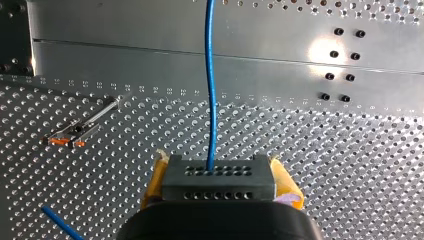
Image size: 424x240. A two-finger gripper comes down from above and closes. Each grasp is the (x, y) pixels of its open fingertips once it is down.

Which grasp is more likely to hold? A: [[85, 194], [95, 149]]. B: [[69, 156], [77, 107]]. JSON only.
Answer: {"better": "B", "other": "misses"}

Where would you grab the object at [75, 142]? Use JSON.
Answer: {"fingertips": [[43, 122], [104, 141]]}

